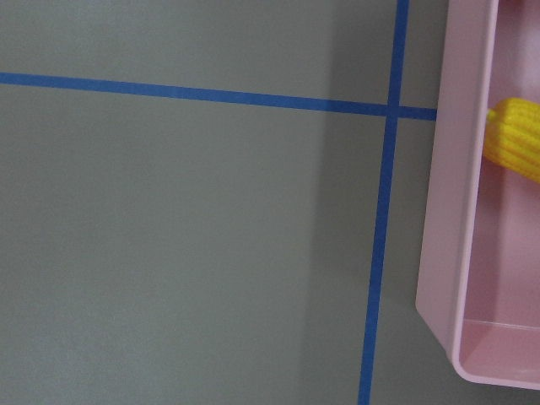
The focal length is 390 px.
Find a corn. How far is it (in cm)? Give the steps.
Location: (512, 126)
Edge pixels: (511, 98), (511, 170)
Size in pixels = 170 − 98 = 72 px
True size ≈ 5.3 cm
Depth = focal length × true size ÷ size in pixels = 390 × 5.3 ÷ 72 = 28.7 cm
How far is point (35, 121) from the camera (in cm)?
34.3
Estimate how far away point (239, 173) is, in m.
0.336
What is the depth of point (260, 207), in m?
0.336
